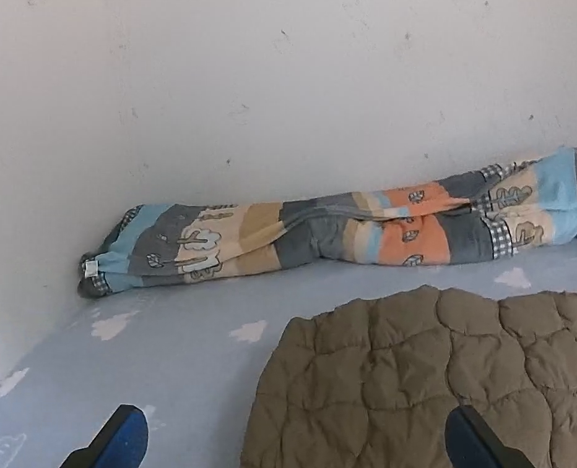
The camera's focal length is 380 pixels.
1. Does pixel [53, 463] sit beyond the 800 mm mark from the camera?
no
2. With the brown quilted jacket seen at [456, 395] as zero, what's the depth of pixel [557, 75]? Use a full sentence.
The distance from the camera to pixel [557, 75] exceeds that to the brown quilted jacket seen at [456, 395] by 784 mm.
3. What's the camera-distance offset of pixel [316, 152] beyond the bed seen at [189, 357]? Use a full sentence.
From the camera, pixel [316, 152] is more distant than the bed seen at [189, 357] by 719 mm.
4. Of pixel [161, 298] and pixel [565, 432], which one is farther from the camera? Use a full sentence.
Comparing pixel [565, 432] with pixel [161, 298], the object at greater depth is pixel [161, 298].
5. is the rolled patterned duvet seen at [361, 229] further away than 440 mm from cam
yes
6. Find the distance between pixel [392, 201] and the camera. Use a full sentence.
Along the camera's viewing axis, pixel [392, 201] is 1066 mm out.
